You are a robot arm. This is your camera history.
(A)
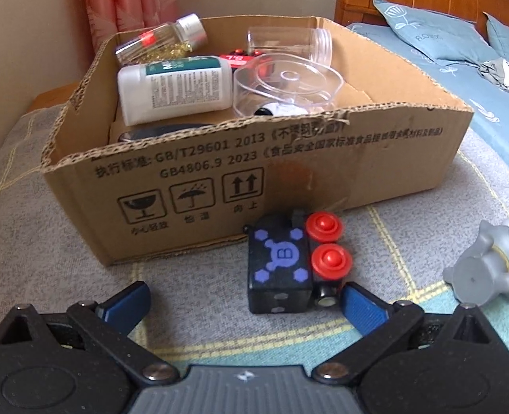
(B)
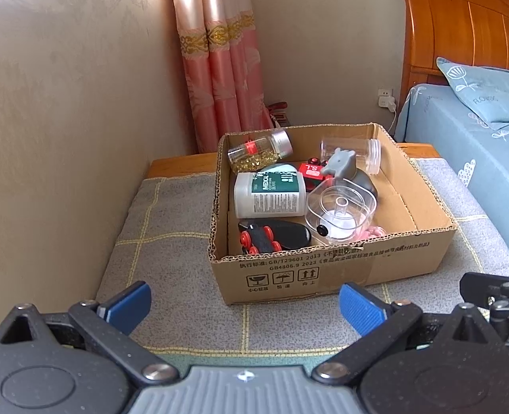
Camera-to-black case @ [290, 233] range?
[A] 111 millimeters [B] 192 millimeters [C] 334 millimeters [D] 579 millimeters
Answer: C
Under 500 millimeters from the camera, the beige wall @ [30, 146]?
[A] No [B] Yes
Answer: B
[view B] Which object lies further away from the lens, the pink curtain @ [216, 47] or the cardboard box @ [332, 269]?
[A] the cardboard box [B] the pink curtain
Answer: B
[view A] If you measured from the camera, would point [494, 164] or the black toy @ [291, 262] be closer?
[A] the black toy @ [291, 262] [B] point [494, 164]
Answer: A
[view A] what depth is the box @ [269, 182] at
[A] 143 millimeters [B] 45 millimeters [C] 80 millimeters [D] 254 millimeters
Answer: A
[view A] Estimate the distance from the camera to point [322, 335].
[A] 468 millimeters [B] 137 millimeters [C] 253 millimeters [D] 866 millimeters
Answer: B
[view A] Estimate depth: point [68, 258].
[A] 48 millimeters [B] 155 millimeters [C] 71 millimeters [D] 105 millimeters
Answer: B
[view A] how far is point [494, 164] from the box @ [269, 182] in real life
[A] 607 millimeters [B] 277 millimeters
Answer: B
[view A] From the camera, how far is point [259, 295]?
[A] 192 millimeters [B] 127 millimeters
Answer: B
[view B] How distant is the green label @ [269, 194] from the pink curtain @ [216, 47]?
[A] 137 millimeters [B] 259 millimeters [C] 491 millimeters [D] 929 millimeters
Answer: C
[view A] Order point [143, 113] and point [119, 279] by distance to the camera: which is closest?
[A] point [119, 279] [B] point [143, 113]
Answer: A
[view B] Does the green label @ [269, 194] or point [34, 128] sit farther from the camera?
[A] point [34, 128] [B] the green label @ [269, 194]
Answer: B
